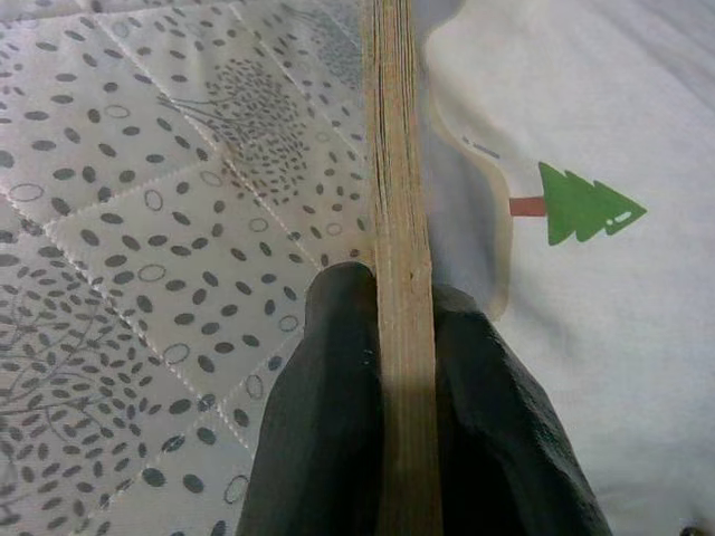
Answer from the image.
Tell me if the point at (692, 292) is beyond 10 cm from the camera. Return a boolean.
true
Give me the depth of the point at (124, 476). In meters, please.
It's 0.164 m away.
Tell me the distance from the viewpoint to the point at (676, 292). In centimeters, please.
I'd say 19.5 cm.
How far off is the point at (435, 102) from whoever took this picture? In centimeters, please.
I'd estimate 29.3 cm.
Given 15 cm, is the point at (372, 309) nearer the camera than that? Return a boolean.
true
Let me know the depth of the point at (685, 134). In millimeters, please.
223 mm or so.
